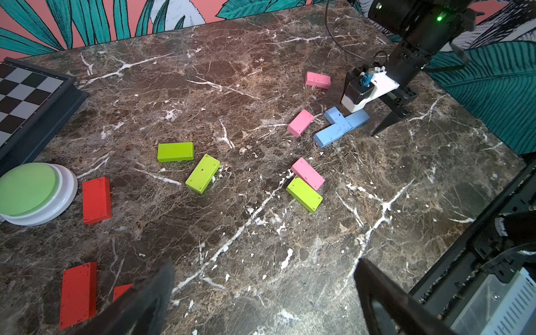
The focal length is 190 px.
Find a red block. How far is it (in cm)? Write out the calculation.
Location: (97, 200)
Edge pixels: (95, 179), (98, 222)
Size in pixels = √((98 − 95)² + (222 − 179)²) = 43 px
True size ≈ 6.3 cm
Distance from the camera = focal length × true size ÷ size in pixels = 190 × 6.3 ÷ 43 = 27.8 cm
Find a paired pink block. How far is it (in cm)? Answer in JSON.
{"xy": [307, 173], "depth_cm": 34.9}
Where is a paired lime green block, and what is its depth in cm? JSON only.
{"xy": [304, 193], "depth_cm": 33.0}
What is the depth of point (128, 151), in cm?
33.3
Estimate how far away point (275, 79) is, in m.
0.462
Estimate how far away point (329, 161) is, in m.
0.384
